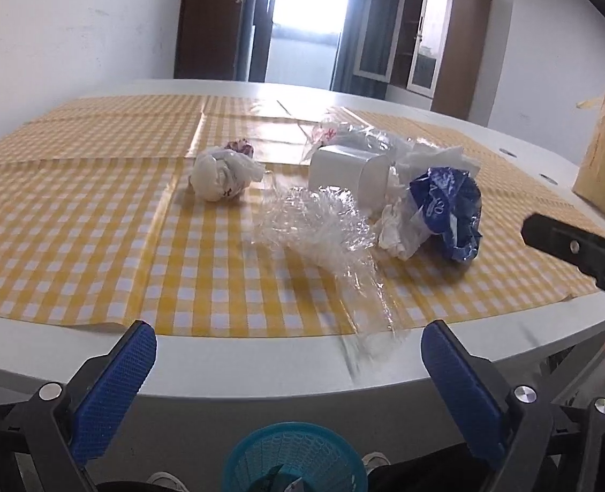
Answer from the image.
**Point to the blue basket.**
(294, 483)

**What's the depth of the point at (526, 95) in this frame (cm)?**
The point at (526, 95) has a depth from the camera of 208.9 cm.

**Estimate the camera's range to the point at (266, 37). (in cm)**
In camera coordinates, the point at (266, 37) has a depth of 292.4 cm.

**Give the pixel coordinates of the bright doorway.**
(310, 4)

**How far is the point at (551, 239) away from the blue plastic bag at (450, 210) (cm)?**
The blue plastic bag at (450, 210) lies at a distance from the point at (551, 239) of about 11.7 cm.

